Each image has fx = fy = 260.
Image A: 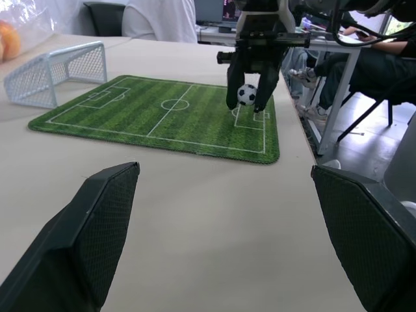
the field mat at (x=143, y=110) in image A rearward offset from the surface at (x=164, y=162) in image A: 8.1 centimeters
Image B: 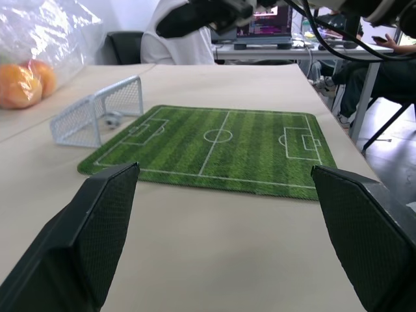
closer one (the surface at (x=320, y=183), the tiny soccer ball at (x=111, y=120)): The surface at (x=320, y=183)
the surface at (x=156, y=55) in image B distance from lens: 124.5 centimeters
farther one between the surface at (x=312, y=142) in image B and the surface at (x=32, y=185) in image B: The surface at (x=312, y=142) in image B
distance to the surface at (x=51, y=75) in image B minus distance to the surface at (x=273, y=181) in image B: 25.0 centimeters
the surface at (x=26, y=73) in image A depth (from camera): 27.2 centimeters
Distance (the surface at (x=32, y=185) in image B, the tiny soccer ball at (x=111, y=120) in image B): 15.3 centimeters
